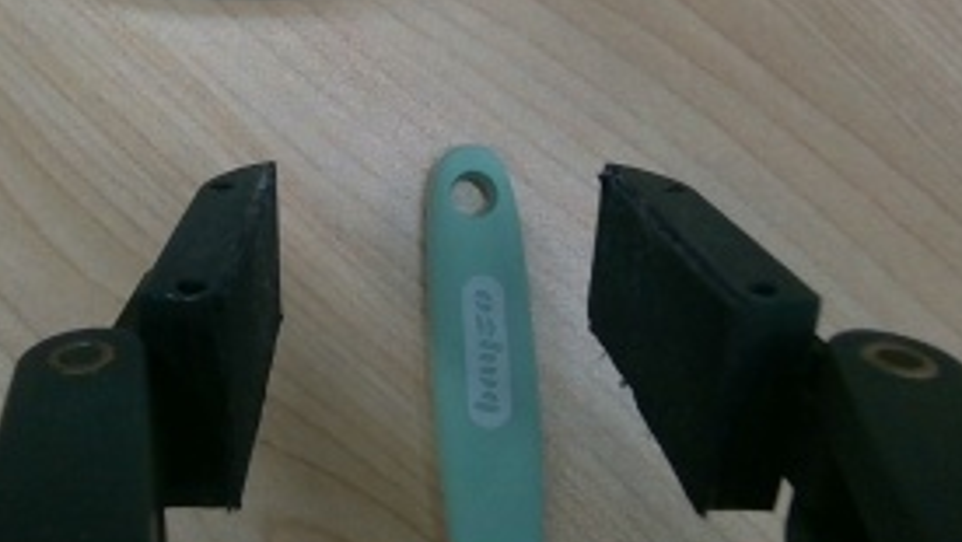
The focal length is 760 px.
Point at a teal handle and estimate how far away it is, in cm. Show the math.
Position in the image: (484, 379)
Opposite edges: (431, 376), (532, 366)
Size in the image = √((532 - 431)² + (376 - 366)²) = 101 px
Physical size ≈ 1.7 cm
Distance from the camera = focal length · physical size / size in the image = 760 · 1.7 / 101 = 12.8 cm
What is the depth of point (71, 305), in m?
0.13
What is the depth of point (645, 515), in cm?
13.2
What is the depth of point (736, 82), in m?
0.14
